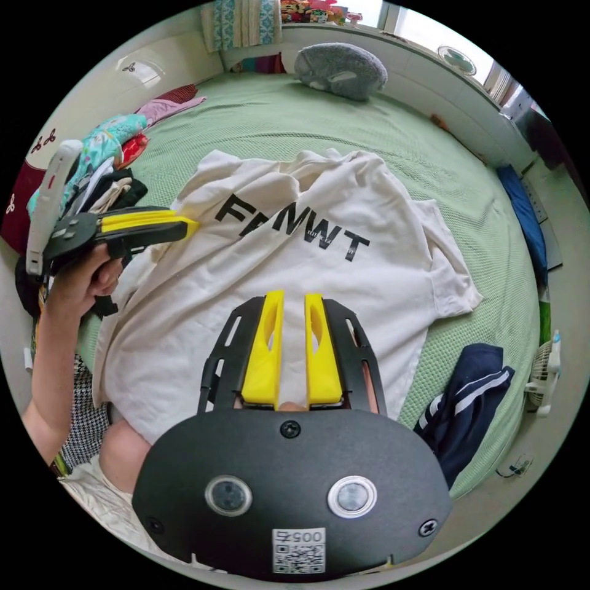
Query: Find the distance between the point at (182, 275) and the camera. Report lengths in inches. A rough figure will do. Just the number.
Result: 9
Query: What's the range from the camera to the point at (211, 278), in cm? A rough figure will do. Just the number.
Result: 22
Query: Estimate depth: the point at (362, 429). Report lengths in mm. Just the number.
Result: 43
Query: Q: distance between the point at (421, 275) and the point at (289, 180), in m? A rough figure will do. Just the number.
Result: 0.23
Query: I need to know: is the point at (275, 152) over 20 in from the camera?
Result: No
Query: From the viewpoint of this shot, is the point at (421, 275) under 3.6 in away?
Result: No
